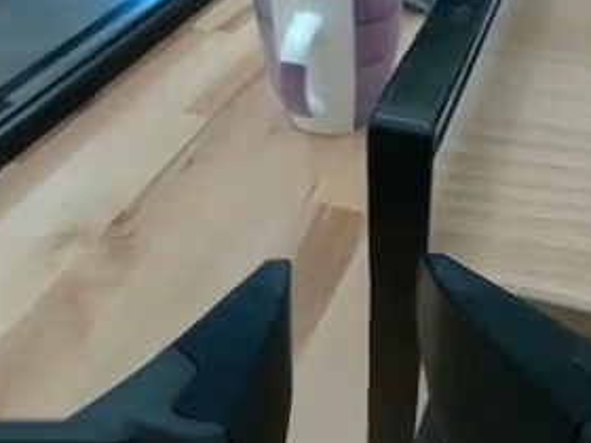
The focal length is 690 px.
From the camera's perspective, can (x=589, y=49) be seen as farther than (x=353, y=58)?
No

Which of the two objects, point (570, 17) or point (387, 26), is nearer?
point (570, 17)

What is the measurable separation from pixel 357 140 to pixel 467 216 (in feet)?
0.93

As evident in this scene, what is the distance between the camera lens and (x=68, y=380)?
0.30 m

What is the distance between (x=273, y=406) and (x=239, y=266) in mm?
263

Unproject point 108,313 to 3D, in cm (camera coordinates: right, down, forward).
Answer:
(-8.8, 4.3, 32.6)

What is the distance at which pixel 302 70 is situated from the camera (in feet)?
1.20

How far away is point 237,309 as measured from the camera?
0.282 feet

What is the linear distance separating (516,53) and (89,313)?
0.23 metres

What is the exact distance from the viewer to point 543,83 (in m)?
0.18

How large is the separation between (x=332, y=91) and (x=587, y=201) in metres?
0.26

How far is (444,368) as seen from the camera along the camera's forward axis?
0.09 meters

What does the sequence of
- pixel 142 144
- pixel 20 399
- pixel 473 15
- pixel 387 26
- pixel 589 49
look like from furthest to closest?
pixel 142 144 → pixel 387 26 → pixel 20 399 → pixel 589 49 → pixel 473 15

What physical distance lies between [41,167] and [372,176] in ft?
1.12

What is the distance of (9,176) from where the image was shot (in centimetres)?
41.2

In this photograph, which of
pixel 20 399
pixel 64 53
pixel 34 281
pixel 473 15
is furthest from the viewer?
pixel 64 53

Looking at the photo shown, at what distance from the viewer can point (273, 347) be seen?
8.0 cm

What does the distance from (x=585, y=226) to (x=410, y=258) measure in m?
0.04

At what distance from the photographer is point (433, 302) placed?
0.10m

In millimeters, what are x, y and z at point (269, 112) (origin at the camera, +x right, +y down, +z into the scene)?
(-18, -73, 451)

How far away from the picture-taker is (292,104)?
401 millimetres

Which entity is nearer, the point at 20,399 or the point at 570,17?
the point at 570,17

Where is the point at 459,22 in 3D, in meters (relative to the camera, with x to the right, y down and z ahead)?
(0.033, -0.041, 0.137)
